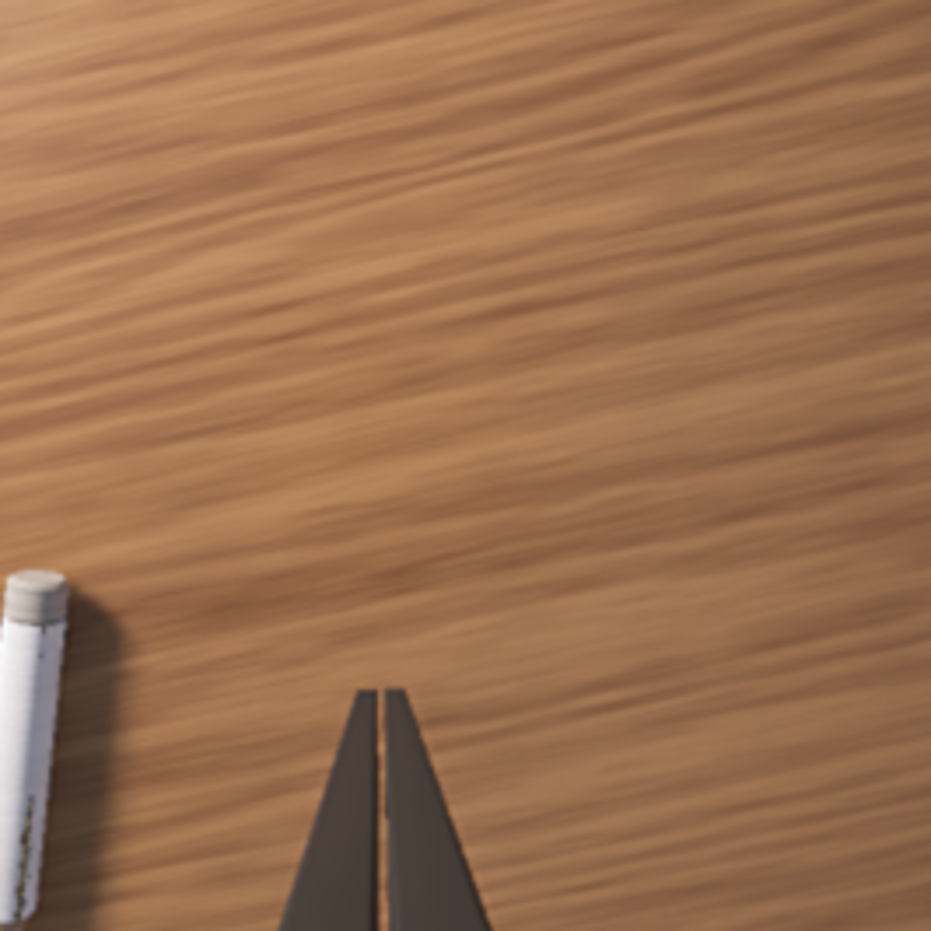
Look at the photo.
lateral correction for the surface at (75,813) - left 0.064 m
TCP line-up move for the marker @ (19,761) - left 0.072 m / down 0.035 m
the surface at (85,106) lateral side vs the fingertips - left
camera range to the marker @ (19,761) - 0.222 m
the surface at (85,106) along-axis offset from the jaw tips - 0.082 m
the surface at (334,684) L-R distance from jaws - left 0.009 m
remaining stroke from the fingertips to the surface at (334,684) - 0.075 m
